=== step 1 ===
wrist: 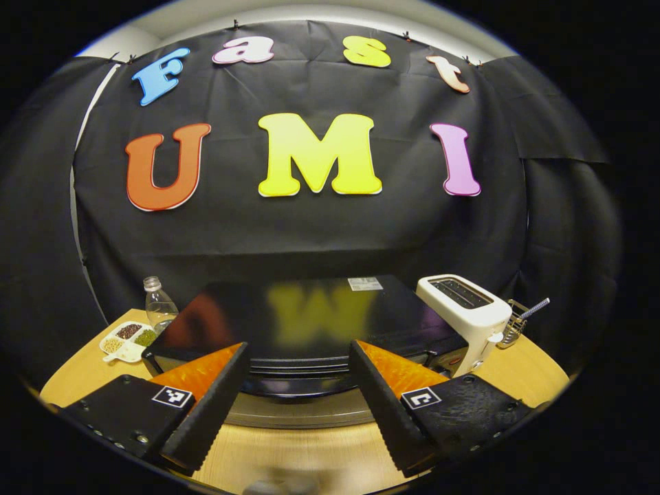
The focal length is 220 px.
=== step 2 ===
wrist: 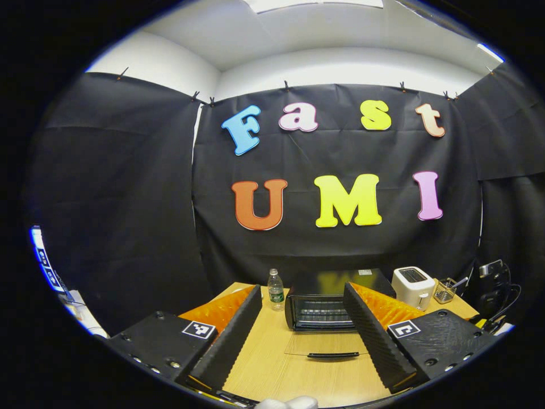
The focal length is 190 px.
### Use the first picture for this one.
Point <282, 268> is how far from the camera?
0.529 m

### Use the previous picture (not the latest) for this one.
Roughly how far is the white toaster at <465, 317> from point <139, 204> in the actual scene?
0.789 m

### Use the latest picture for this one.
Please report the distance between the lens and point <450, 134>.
0.560 m

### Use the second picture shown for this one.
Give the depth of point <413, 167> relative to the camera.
0.705 m

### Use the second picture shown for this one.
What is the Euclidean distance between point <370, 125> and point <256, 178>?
0.713 m

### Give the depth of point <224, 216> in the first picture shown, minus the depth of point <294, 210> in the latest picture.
-0.386 m

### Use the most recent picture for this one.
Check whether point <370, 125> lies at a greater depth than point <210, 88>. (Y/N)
N

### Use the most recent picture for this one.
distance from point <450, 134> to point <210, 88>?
1.709 m

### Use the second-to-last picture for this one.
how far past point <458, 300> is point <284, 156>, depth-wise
0.202 m

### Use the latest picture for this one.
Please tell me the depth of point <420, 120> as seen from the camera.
0.667 m

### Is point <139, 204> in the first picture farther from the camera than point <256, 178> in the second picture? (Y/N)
N

